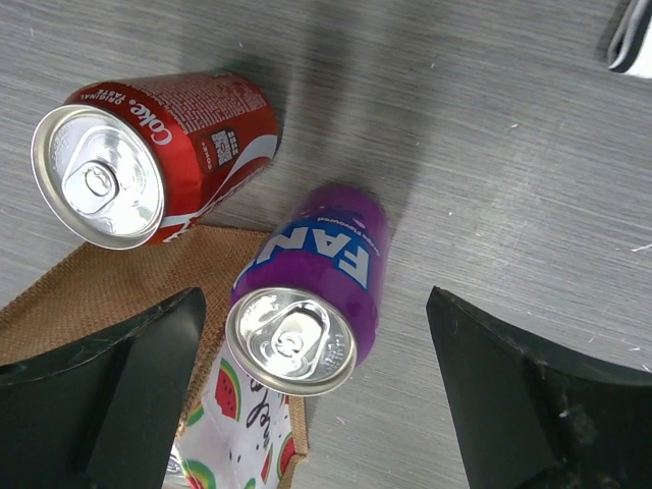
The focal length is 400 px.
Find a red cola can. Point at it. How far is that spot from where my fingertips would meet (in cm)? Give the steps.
Where the fingertips would meet: at (314, 297), depth ≈ 14.9 cm
Red cola can: at (137, 157), depth ≈ 13.7 cm
Forward = object depth − fingertip depth = 13.7 − 14.9 = -1.2 cm
Right of the fingertips ≈ -6.1 cm
Down from the fingertips ≈ -4.9 cm
Straight-line distance = √(forward² + right² + down²) = √((-1.2)² + (-6.1)² + (-4.9)²) = 7.9 cm
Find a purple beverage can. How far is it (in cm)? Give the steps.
Position in the image: (302, 321)
Edge pixels: (262, 247), (374, 338)
Span in pixels = √((374 − 262)² + (338 − 247)²) = 144 px
Physical span ≈ 6.0 cm
Distance from the camera = focal length × physical span ÷ span in pixels = 400 × 6.0 ÷ 144 = 16.7 cm
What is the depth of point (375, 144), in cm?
22.9
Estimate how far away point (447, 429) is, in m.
0.315
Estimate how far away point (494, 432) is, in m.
0.094
